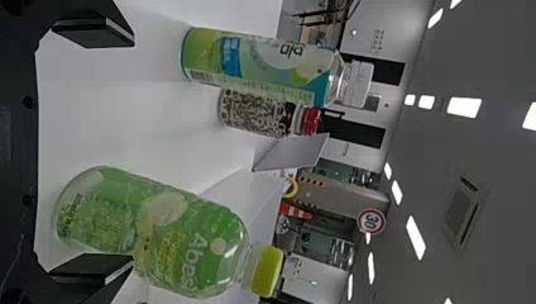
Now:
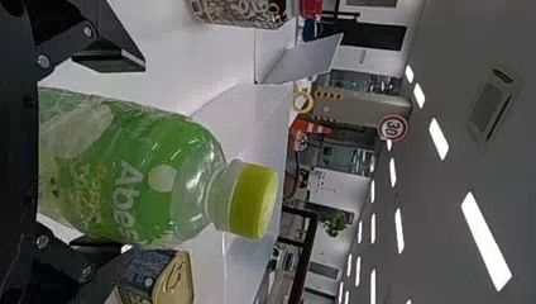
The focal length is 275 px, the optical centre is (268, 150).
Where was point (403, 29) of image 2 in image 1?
[383, 130]
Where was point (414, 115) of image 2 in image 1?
[391, 211]
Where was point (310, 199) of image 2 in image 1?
[284, 288]
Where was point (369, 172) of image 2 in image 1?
[347, 266]
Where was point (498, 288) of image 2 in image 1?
out of view
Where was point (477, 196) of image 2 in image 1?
[455, 302]
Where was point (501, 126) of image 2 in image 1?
[472, 231]
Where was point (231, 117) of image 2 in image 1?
[234, 201]
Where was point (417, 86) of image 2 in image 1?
[395, 183]
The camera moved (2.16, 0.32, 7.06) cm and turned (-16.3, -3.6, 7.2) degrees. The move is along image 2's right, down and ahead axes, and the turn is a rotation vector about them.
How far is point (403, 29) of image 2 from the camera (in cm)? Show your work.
Same point in image 1: (383, 130)
Lens distortion: small
With the camera's turn undone = (383, 130) rotated by (16.3, 3.6, -7.2) degrees = (404, 28)
Shift in x = 404 − 403 = 1 px, too small to triangulate
Estimated depth ≈ 732.2 cm
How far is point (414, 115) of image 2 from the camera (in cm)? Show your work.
Same point in image 1: (391, 211)
Lens distortion: small
With the camera's turn undone = (391, 211) rotated by (16.3, 3.6, -7.2) degrees = (412, 115)
Shift in x = 412 − 414 = -2 px, too small to triangulate
Estimated depth ≈ 622.6 cm
